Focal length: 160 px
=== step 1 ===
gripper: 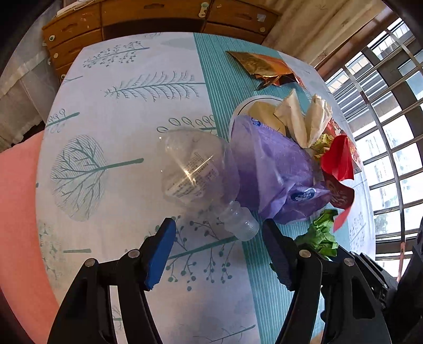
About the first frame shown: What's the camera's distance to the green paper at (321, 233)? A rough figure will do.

126 mm

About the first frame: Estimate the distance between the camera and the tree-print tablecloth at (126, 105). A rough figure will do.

166 mm

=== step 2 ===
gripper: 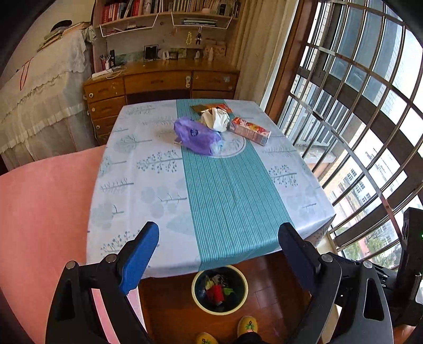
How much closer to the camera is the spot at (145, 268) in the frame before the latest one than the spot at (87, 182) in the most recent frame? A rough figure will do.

411 mm

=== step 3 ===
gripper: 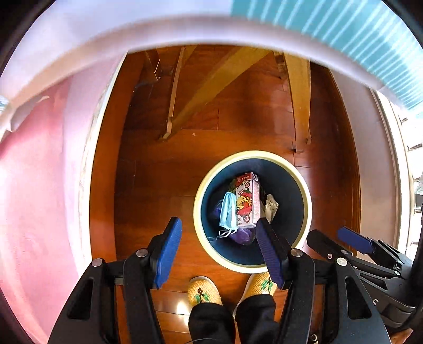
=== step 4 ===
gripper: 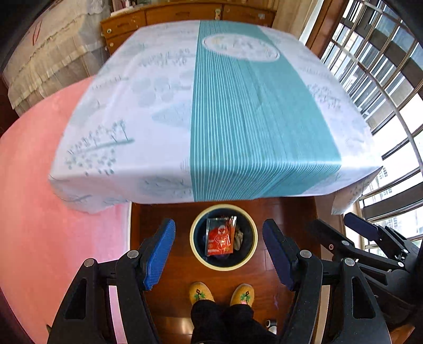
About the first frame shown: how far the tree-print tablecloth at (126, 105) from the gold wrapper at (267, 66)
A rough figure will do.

239 mm

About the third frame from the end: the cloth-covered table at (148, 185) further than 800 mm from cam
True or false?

false

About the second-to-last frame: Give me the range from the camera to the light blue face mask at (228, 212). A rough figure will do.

362 mm

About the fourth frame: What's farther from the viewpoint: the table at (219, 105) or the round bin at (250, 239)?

the round bin

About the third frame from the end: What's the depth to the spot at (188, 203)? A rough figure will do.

360 mm

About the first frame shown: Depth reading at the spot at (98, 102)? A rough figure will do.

154 mm

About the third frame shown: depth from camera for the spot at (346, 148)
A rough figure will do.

571 mm

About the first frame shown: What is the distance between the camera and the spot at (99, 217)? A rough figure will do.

129 mm

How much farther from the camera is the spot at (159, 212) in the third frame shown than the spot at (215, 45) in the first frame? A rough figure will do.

267 mm

